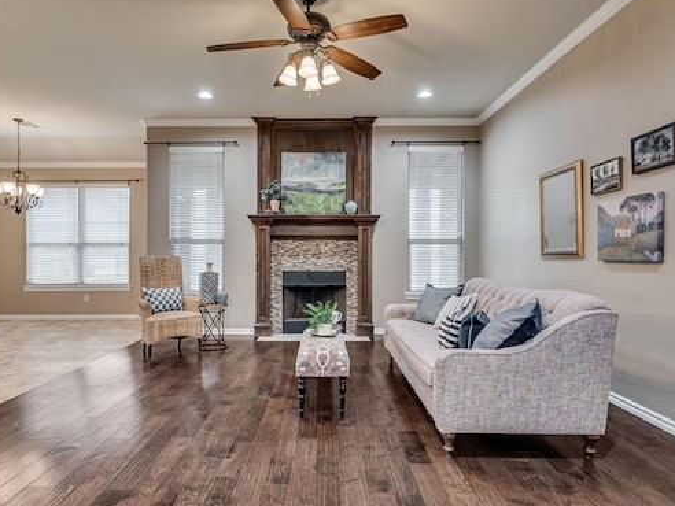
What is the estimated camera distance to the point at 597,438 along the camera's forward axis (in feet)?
8.09

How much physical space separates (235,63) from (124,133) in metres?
3.47

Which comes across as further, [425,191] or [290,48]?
[425,191]

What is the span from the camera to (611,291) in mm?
3379

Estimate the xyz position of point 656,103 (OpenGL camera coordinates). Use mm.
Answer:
(2109, 993, -2937)

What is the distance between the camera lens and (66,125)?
6198 mm

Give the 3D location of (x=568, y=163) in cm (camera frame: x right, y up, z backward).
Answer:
(207, 80, -393)

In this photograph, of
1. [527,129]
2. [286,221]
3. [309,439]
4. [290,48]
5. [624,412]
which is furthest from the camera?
[286,221]

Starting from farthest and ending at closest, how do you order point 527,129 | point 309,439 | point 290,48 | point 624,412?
point 527,129 > point 290,48 > point 624,412 > point 309,439

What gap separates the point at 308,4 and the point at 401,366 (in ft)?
9.68

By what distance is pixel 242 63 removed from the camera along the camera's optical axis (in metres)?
4.18

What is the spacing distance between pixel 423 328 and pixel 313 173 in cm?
304

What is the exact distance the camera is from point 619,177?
327 centimetres

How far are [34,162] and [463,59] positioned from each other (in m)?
7.62

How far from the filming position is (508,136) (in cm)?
522

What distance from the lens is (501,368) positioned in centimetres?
239

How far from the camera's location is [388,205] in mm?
6096

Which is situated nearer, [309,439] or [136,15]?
[309,439]

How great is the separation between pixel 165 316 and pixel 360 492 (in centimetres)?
342

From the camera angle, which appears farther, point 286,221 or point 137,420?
point 286,221

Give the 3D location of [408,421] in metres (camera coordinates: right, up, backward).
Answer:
(0.48, -1.16, -2.94)

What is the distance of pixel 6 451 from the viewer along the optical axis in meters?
2.35

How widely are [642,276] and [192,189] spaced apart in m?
5.27
